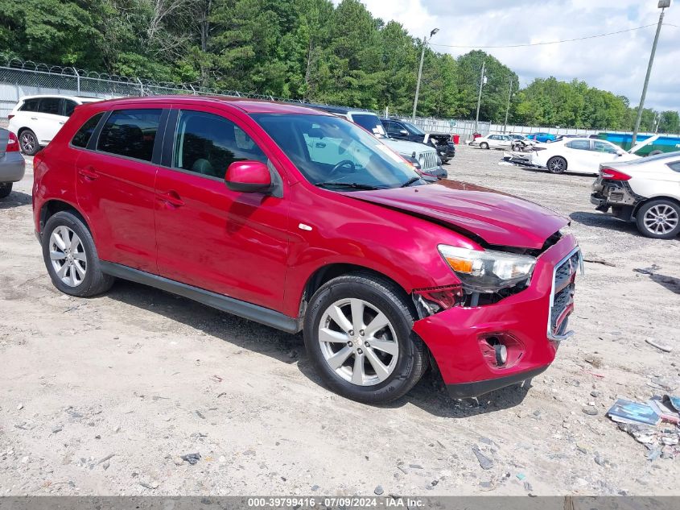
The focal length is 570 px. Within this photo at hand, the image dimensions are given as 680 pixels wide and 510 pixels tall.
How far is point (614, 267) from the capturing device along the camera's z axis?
793 cm

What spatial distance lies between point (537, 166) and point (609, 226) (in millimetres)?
13363

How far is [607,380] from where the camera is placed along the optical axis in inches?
169

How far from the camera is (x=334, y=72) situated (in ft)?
214

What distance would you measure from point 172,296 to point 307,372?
2.10 meters

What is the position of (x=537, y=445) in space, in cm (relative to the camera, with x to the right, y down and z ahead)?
(117, 113, 340)

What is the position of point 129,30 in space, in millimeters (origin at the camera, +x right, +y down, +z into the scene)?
(-15520, -16527, 42250)

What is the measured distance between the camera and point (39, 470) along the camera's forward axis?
2908 millimetres

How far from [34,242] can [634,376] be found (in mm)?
6869

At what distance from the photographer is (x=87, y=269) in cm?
514

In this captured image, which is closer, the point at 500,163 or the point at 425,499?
the point at 425,499

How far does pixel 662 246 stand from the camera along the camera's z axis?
962 cm

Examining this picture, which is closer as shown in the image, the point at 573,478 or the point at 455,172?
the point at 573,478

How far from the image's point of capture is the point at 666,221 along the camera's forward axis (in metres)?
10.1

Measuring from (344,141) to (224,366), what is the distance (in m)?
1.99

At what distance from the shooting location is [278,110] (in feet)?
14.9

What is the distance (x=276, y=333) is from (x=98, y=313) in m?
1.59

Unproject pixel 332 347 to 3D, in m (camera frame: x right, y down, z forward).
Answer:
(-0.05, 0.62, 3.82)

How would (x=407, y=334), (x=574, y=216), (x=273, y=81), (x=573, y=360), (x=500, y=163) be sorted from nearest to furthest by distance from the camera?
1. (x=407, y=334)
2. (x=573, y=360)
3. (x=574, y=216)
4. (x=500, y=163)
5. (x=273, y=81)

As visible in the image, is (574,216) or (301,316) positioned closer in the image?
(301,316)

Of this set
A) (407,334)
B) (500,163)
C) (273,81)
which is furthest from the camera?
(273,81)

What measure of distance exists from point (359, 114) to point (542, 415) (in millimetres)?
11084

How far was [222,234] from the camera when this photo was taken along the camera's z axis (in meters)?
4.11
